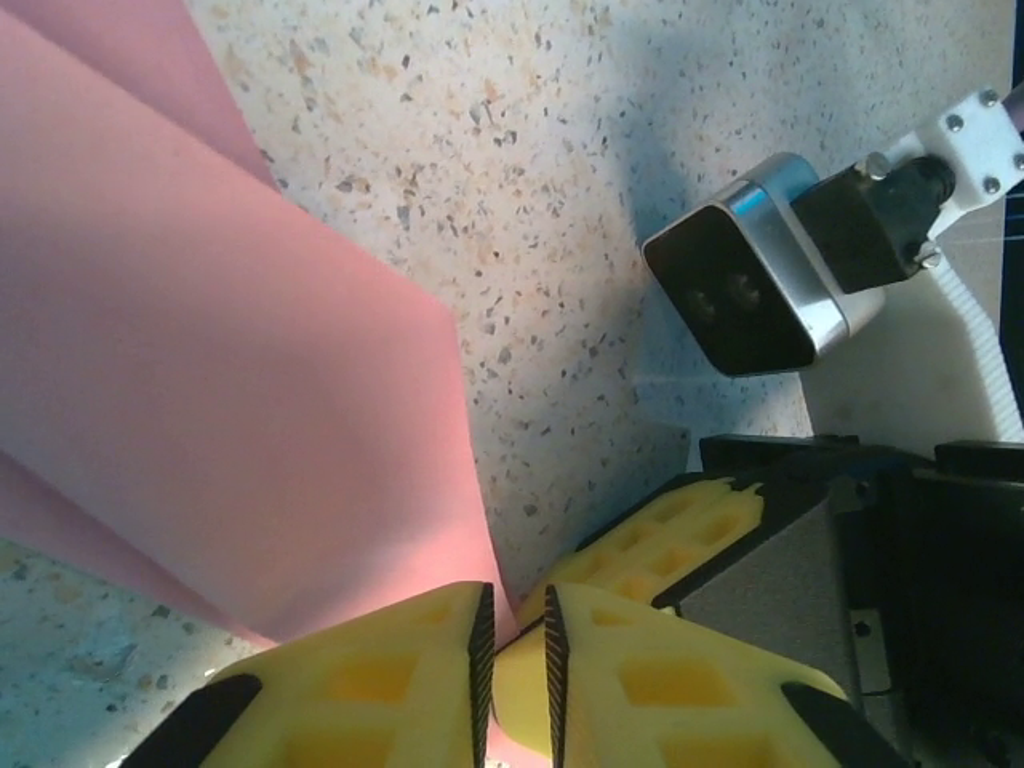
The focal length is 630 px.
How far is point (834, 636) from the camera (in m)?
0.11
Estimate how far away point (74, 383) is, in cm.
7.9
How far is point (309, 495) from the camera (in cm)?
10.3
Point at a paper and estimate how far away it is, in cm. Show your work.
Location: (229, 384)
Opposite edges: (99, 522), (306, 216)
Size in pixels = √((306 - 99)² + (522 - 216)²) = 369 px
Physical size ≈ 5.3 cm
Depth = focal length × physical size / size in pixels = 630 × 5.3 / 369 = 9.0 cm
